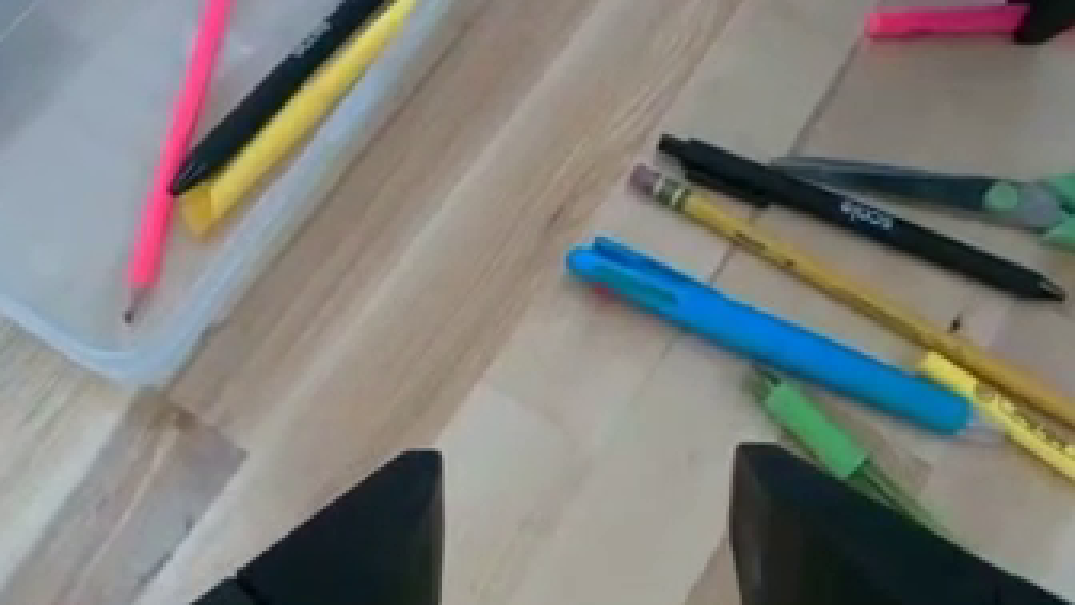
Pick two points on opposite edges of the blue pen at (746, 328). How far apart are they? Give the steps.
True span ≈ 13.5 cm
Edge pixels: (574, 251), (968, 428)
Apparent span = √((968 − 574)² + (428 − 251)²) = 432 px
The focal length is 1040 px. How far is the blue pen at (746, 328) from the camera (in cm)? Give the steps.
Distance = focal length × true span ÷ apparent span = 1040 × 13.5 ÷ 432 = 32.5 cm
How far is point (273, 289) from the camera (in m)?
0.332
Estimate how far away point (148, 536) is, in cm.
30.0
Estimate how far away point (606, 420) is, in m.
0.324
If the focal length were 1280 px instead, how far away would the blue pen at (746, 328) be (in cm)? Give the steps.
Distance = focal length × true span ÷ apparent span = 1280 × 13.5 ÷ 432 = 40.0 cm
